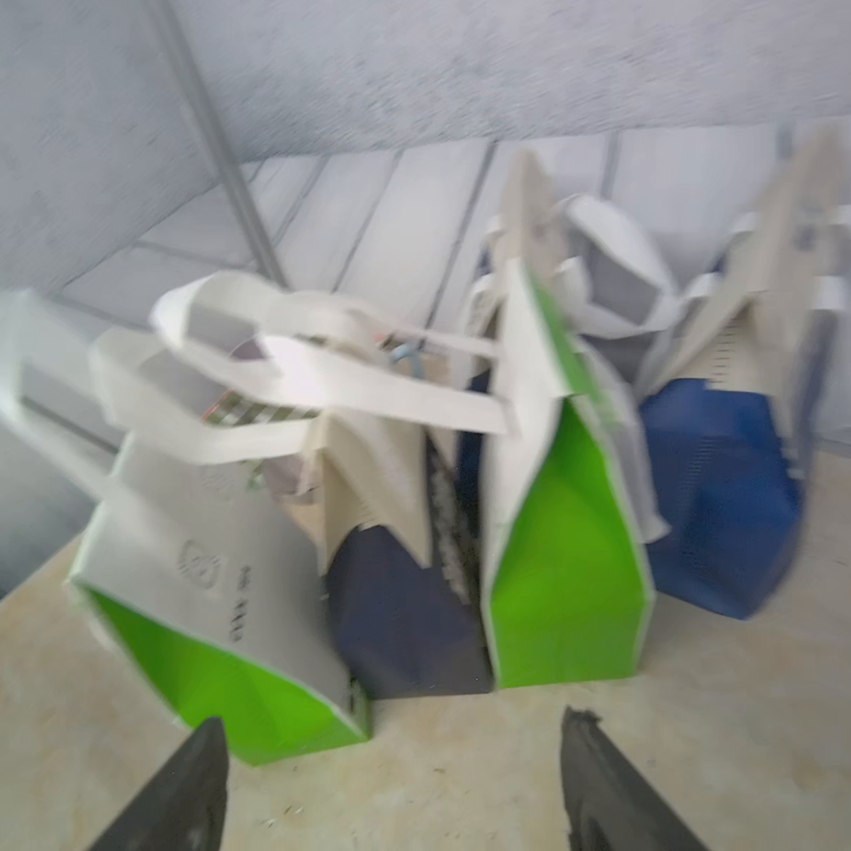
Do the fingers need to come up or go down in the wrist cam's view to aim at the white handle seen at x=309, y=376?
Up

Left or right: which way must the jaws travel to line up with the white handle seen at x=309, y=376?
Left

Guess how far the white handle seen at x=309, y=376 is from the lens. (Unit: centimetres)
Approx. 20.5 cm

Is the bag seen at x=408, y=583 within a radius of 10 cm around the gripper fingertips? Write 1 for yes and 0 for no.
0

